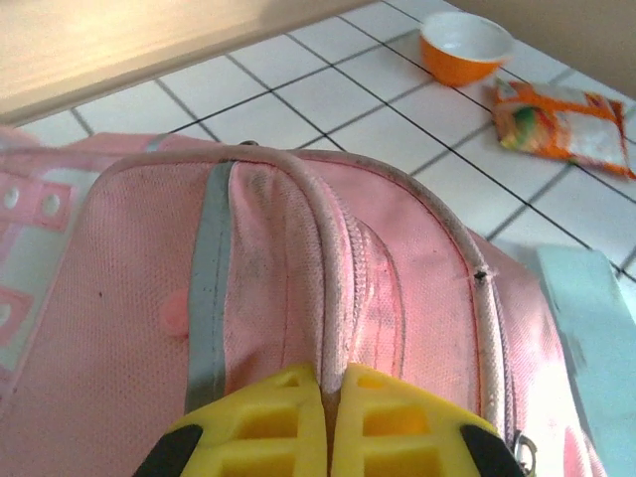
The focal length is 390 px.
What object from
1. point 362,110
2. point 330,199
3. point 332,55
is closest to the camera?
point 330,199

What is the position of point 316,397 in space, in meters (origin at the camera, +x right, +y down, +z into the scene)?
(0.000, 0.029, 0.073)

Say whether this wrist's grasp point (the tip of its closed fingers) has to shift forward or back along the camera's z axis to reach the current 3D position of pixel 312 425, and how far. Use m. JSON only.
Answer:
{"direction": "back", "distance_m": 0.030}

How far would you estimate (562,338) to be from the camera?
0.957 feet

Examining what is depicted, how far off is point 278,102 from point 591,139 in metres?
0.35

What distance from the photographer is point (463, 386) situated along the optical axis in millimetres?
99

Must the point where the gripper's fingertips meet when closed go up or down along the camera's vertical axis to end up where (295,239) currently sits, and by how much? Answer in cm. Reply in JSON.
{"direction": "up", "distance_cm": 3.4}

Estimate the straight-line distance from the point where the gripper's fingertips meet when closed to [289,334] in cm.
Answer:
1.4

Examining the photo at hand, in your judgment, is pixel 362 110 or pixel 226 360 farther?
pixel 362 110

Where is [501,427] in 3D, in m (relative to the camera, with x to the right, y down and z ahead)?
(0.045, 0.046, 0.095)

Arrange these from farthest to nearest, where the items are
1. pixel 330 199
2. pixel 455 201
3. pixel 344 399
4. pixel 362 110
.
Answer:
pixel 362 110 → pixel 455 201 → pixel 330 199 → pixel 344 399

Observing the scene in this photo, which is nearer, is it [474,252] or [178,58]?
[474,252]

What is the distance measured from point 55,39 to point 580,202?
576 mm

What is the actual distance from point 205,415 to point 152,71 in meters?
0.52

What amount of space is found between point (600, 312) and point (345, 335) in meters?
0.31

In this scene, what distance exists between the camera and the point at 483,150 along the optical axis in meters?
0.44

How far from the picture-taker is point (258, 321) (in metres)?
0.10

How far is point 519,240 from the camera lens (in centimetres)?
37.0

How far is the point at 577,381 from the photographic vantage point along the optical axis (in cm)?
27.5

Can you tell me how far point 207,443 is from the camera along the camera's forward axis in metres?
0.06

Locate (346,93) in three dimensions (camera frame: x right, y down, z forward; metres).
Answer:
(0.037, -0.181, 0.484)

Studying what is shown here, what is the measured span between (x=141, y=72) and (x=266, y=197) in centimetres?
46.7

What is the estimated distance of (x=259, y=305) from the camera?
4.01 inches

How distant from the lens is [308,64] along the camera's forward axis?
0.52m

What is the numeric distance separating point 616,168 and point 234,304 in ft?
1.57

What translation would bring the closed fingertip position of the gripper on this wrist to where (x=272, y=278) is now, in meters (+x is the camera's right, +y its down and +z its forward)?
(-0.013, -0.024, 0.008)

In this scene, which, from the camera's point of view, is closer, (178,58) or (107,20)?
(107,20)
